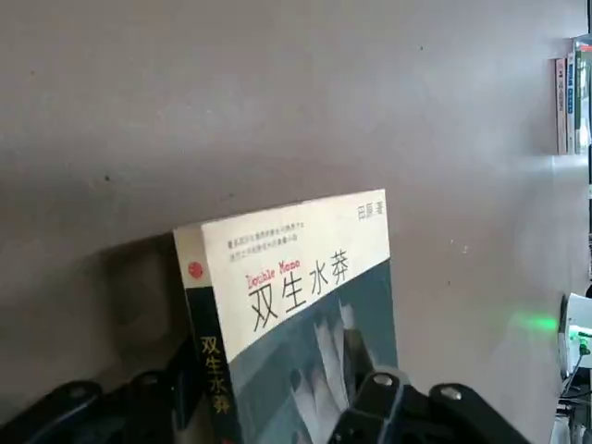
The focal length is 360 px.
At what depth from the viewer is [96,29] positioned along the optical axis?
12.9 cm

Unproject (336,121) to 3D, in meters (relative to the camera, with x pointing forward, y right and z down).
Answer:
(0.234, 0.025, -0.069)

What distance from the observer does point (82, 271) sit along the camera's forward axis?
0.418ft

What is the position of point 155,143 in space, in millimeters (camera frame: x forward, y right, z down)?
(146, -58, -34)

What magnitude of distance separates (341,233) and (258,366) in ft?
0.30

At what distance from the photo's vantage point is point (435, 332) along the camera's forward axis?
352 mm

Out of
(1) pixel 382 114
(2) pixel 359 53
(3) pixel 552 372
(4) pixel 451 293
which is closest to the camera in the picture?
(2) pixel 359 53

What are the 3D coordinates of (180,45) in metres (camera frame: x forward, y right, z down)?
(0.153, -0.050, -0.078)

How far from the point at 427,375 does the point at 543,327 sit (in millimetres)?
603

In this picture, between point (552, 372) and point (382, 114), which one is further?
point (552, 372)

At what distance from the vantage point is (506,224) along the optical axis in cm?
54.2

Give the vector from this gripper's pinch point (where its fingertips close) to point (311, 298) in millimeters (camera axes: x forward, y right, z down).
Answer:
(22, 15, -15)

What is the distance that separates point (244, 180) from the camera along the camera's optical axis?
180 millimetres

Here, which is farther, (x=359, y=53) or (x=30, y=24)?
(x=359, y=53)

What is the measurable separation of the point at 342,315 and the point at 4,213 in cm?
15.9

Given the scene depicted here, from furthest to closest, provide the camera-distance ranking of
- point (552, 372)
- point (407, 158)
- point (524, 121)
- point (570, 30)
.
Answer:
point (570, 30)
point (552, 372)
point (524, 121)
point (407, 158)

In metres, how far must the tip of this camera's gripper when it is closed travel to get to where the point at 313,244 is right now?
0.05

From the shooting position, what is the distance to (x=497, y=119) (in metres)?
0.50

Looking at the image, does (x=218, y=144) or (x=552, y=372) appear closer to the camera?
(x=218, y=144)

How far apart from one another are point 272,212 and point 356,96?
0.14m

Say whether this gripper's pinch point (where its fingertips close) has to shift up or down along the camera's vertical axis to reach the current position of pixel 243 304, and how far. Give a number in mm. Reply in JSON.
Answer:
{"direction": "up", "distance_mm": 21}

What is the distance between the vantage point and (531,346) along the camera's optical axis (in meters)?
0.69

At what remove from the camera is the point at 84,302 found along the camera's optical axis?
0.13 meters

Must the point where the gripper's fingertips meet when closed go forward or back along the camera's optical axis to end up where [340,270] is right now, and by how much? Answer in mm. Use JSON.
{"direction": "forward", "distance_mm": 47}

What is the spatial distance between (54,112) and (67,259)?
0.165 feet

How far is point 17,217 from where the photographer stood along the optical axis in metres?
0.11

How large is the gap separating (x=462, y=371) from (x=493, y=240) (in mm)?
187
